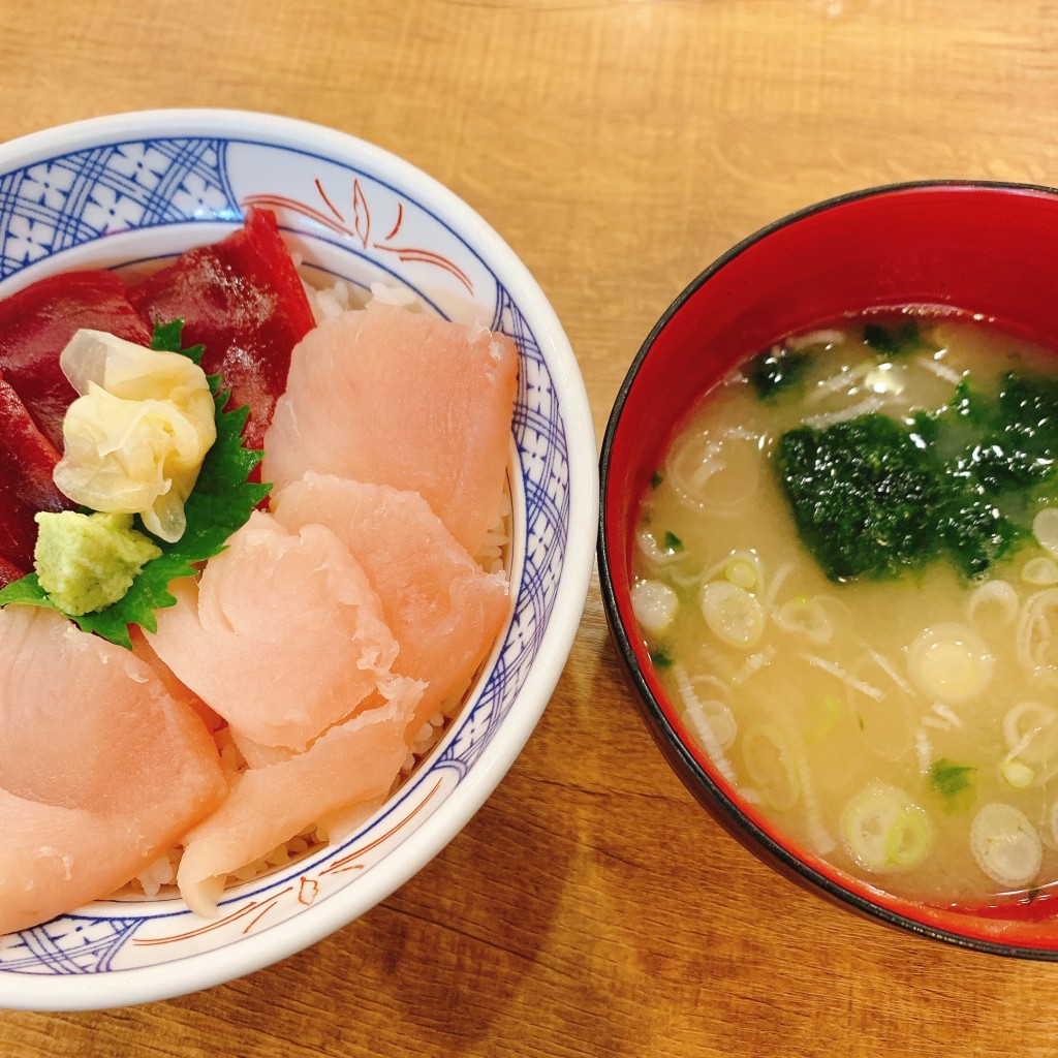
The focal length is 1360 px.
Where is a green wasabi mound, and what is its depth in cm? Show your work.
Pixel: (89, 559)
Edges: (35, 565), (160, 549)
Size in pixels = sqrt((160 - 35)^2 + (565 - 549)^2) = 126 px
Actual size: about 2.2 cm
Distance from the camera = focal length * actual size / size in pixels = 1360 * 2.2 / 126 = 23.7 cm
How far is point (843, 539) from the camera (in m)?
0.26
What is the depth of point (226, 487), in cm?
24.9
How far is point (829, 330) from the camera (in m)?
0.28
